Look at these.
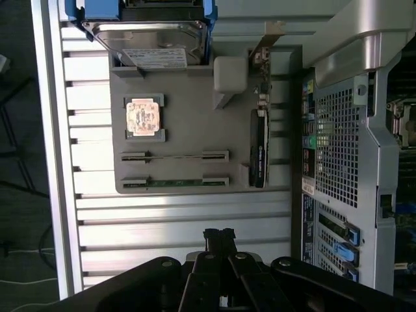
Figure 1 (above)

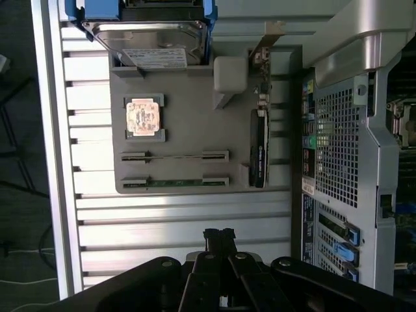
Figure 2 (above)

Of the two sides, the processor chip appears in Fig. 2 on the left.
